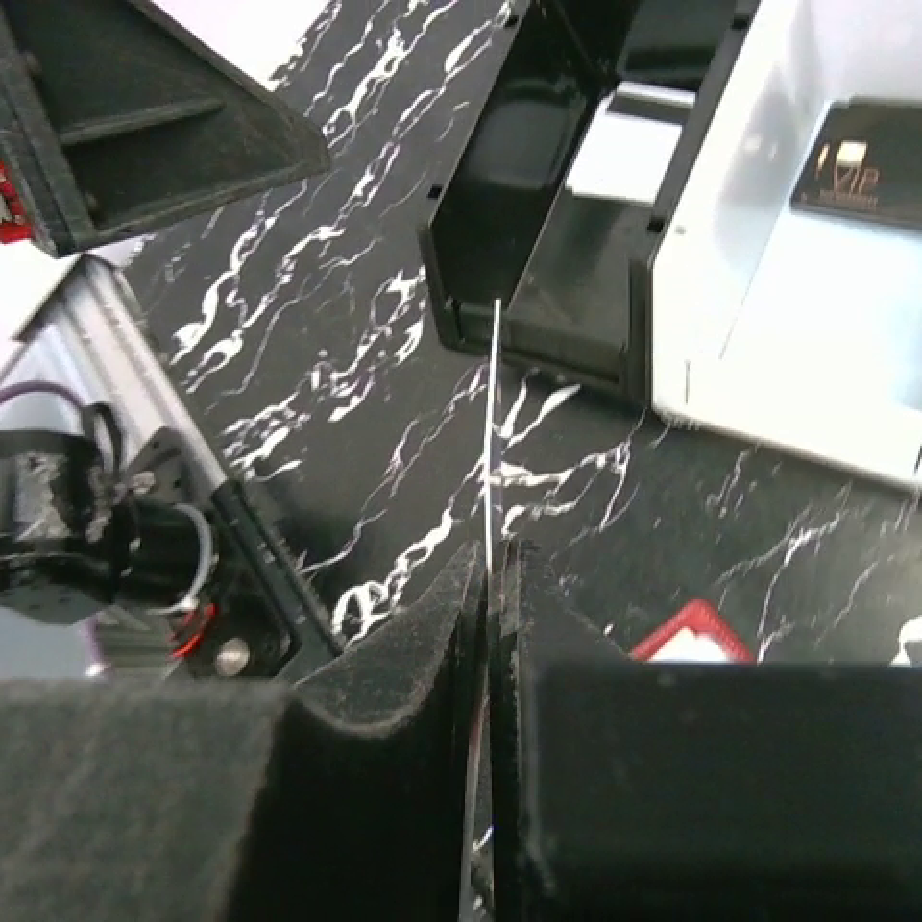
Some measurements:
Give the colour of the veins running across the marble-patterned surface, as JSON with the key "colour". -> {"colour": "white"}
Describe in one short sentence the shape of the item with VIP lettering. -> It is a flat rectangle.
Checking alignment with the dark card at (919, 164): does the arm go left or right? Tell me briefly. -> Right, that's it.
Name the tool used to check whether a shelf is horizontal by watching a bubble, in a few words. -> A spirit level
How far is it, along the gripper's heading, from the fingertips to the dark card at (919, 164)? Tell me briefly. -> About 8.5 inches.
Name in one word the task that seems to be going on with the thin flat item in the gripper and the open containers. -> Sorting
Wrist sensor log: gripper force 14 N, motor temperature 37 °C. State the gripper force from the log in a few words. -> 14 N
